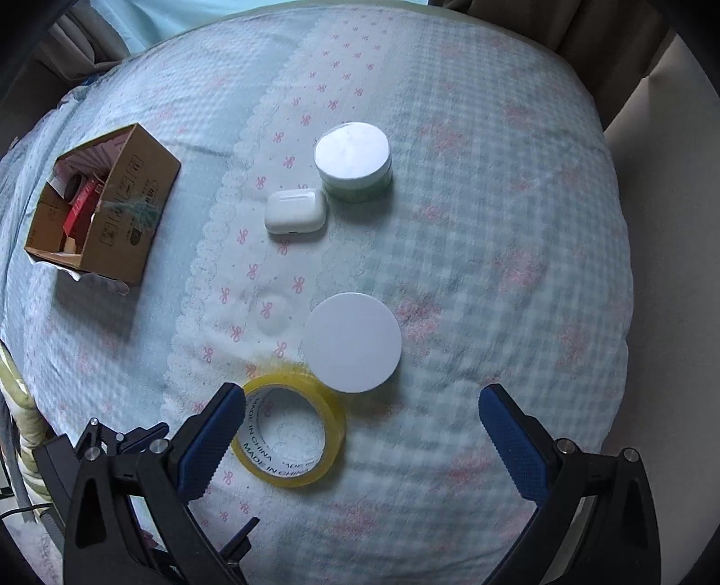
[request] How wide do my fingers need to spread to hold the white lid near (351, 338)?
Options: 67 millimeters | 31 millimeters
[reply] 67 millimeters
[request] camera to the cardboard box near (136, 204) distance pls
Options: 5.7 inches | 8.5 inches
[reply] 8.5 inches
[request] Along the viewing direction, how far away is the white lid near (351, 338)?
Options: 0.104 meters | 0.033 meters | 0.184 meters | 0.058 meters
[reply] 0.184 meters
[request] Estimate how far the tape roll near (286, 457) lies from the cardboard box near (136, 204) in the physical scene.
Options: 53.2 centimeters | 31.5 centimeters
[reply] 31.5 centimeters
